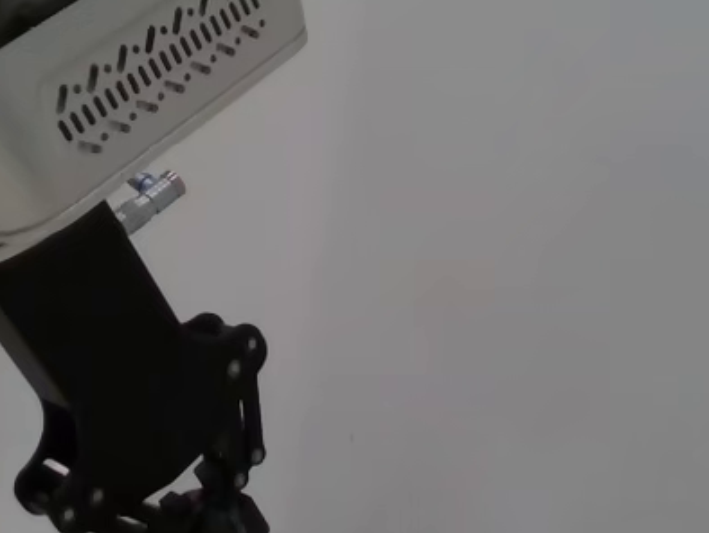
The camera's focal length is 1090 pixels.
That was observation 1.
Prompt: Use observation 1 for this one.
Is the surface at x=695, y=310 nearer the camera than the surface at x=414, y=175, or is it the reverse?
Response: The surface at x=695, y=310

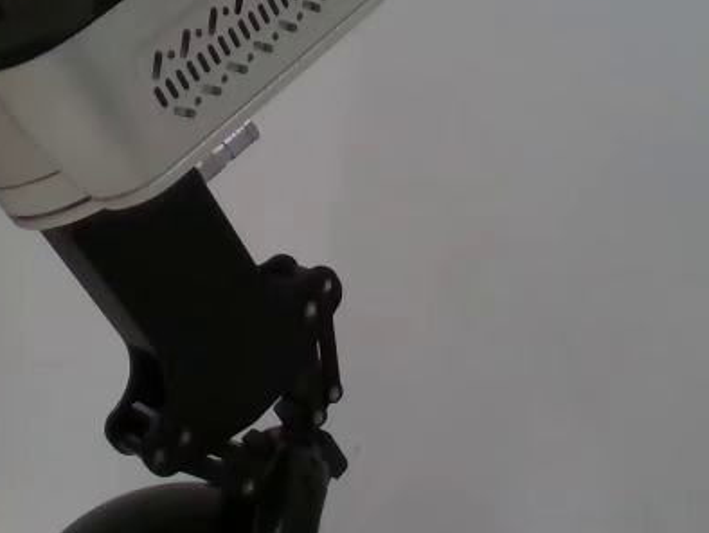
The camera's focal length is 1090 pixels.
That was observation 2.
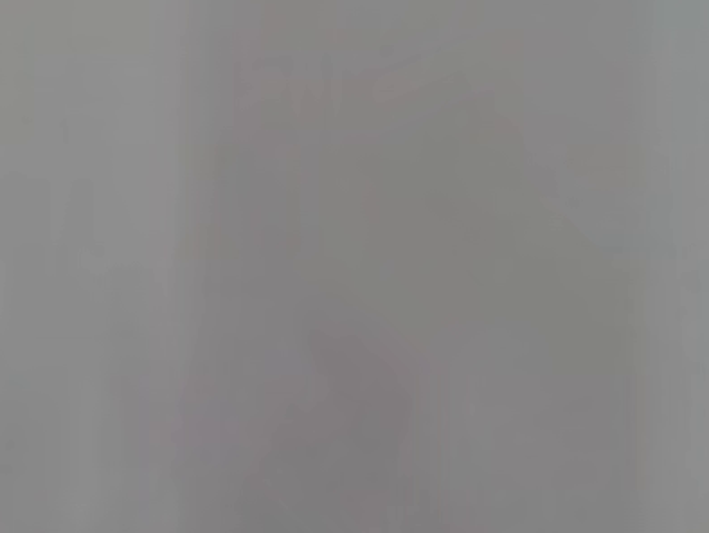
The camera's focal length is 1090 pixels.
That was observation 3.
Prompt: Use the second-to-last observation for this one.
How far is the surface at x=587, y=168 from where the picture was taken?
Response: 18.6 inches

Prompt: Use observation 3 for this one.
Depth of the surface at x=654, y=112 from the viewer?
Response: 16.2 inches

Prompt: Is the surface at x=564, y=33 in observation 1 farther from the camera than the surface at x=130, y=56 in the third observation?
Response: No

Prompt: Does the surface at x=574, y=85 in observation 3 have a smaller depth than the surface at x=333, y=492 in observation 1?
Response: Yes

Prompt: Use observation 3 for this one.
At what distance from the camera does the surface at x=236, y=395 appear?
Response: 21.9 inches

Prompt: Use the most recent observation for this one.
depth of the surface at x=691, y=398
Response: 16.1 inches

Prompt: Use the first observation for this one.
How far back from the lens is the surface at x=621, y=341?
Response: 18.1 inches

